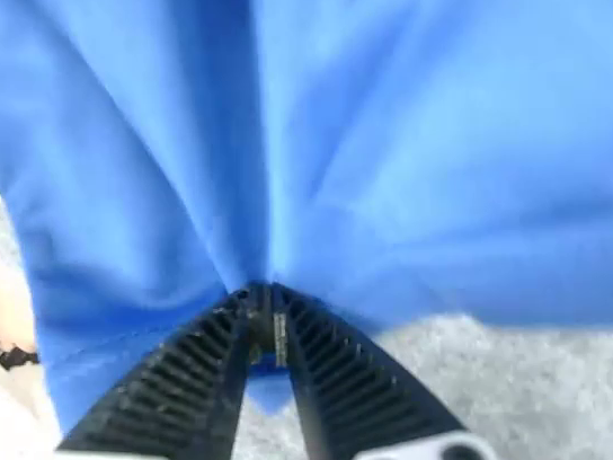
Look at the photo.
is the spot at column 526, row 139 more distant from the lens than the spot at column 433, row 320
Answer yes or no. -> No.
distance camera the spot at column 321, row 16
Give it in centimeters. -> 11.0 cm.
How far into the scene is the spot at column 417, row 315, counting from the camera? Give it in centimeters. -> 14.2 cm.
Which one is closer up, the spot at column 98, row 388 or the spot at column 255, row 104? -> The spot at column 255, row 104.
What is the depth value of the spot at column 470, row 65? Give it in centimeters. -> 10.8 cm.
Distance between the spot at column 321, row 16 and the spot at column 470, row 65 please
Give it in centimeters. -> 3.3 cm.
